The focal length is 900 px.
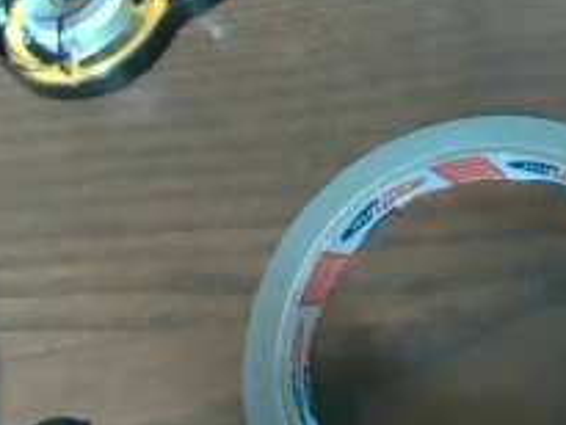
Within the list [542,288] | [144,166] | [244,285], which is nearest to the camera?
[542,288]

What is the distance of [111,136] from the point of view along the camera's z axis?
229 mm

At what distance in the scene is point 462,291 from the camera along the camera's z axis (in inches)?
7.28

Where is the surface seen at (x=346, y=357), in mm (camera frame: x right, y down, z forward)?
(13, 30, 188)

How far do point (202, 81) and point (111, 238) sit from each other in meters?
0.043

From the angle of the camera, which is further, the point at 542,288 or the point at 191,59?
the point at 191,59

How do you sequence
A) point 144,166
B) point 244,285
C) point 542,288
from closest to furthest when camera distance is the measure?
point 542,288, point 244,285, point 144,166

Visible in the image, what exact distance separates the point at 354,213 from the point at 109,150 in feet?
0.228

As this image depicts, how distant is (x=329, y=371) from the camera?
7.40 inches

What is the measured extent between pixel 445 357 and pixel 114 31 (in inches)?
4.55

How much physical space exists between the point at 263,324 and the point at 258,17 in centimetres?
8.4

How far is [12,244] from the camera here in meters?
0.226

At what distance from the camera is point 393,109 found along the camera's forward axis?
20.7 cm

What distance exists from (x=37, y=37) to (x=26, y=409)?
8.9 cm

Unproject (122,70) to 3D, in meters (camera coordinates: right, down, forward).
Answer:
(-0.037, -0.035, 0.233)

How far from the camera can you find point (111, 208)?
22.1 centimetres

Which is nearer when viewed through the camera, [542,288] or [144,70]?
[542,288]

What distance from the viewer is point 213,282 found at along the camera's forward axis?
205 millimetres

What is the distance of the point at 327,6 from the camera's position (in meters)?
0.225

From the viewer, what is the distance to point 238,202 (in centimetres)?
21.1

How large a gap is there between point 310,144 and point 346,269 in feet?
0.106

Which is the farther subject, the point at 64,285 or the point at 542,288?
the point at 64,285

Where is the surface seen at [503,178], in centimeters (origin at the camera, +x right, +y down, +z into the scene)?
(4.7, -0.7, 18.9)
